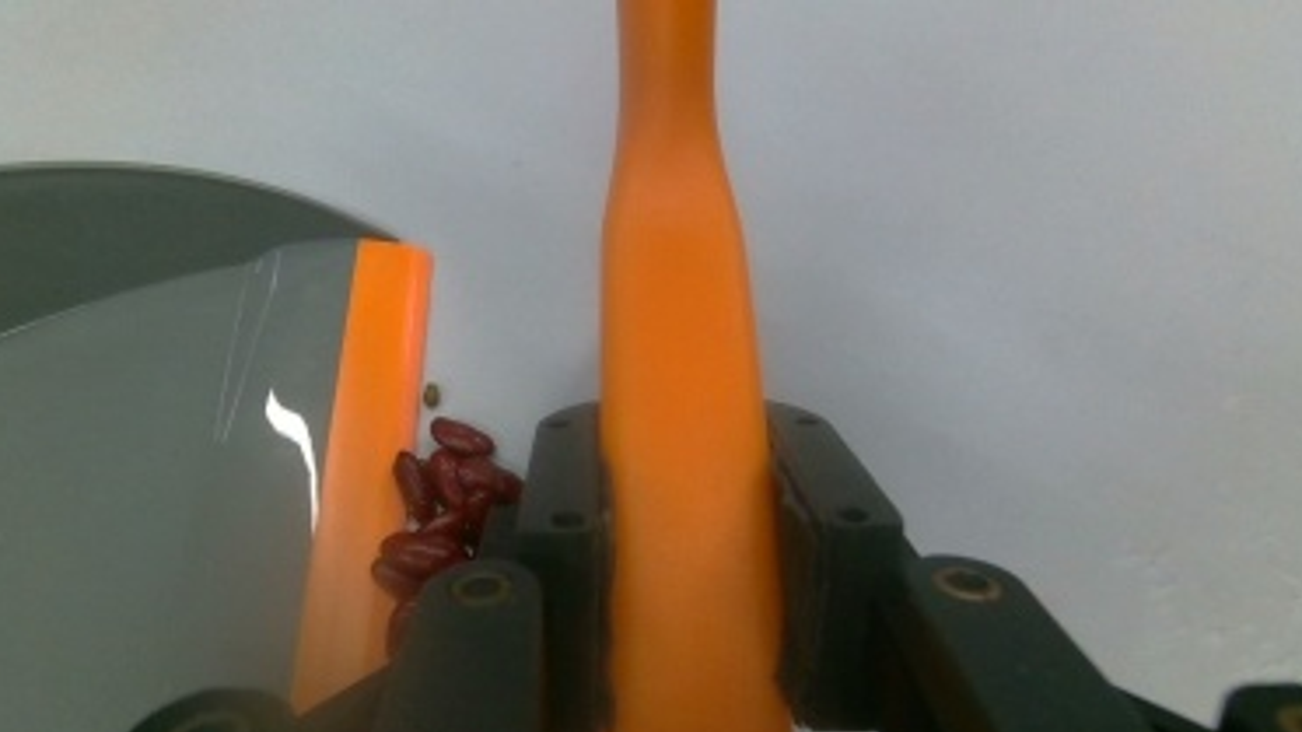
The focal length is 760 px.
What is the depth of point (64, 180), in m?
0.163
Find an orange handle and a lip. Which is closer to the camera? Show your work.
Orange handle: at (680, 351), depth: about 10.5 cm
Lip: at (365, 436), depth: about 16.4 cm
Comparison: 10.5 < 16.4
Closer: orange handle
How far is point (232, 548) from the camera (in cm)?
15.5
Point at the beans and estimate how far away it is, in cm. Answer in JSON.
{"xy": [446, 509], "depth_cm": 15.7}
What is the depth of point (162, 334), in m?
0.174
